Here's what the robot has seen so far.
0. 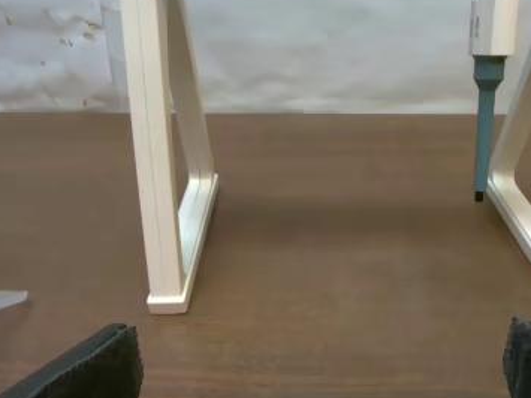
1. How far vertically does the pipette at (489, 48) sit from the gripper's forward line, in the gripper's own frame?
1.2 centimetres up.
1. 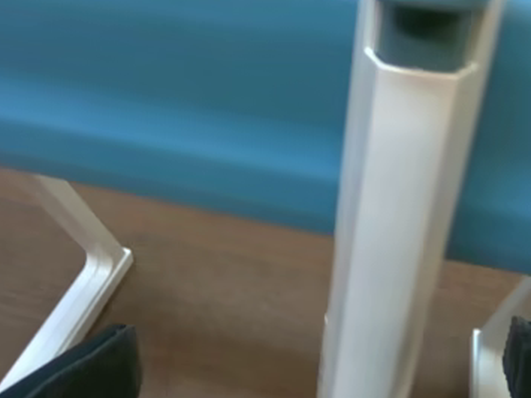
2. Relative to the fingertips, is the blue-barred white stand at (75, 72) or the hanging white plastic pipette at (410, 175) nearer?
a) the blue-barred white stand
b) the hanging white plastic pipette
b
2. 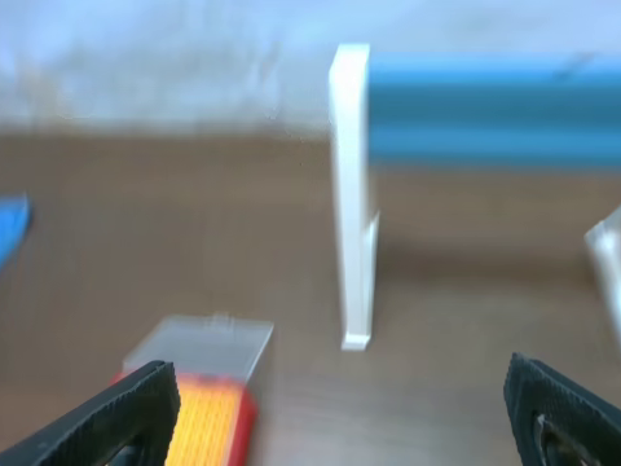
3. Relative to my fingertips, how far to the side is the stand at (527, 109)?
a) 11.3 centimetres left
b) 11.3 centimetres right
b
